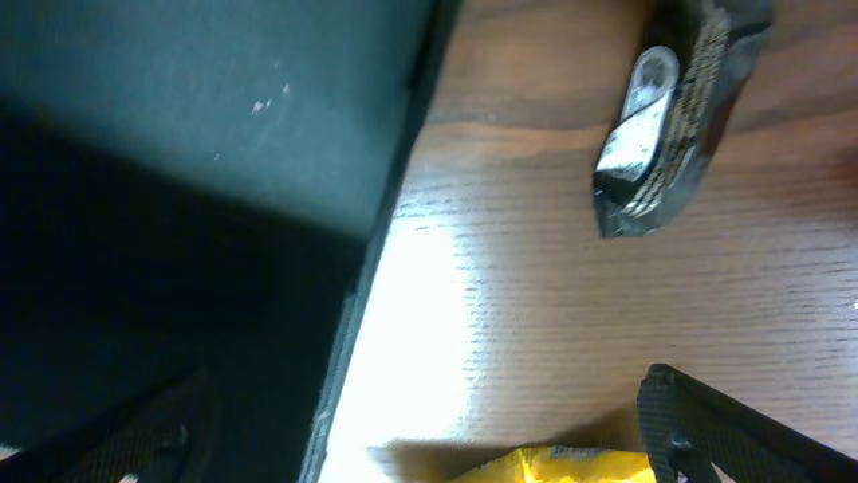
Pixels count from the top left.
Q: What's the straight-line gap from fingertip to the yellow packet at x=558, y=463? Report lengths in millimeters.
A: 143 mm.
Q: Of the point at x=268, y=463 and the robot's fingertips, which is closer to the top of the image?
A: The robot's fingertips.
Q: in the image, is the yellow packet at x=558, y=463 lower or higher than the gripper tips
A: Lower.
